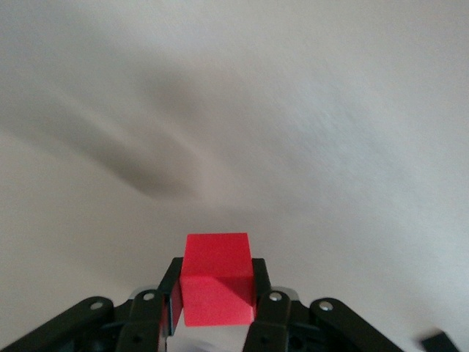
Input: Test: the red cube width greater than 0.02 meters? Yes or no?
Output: Yes.
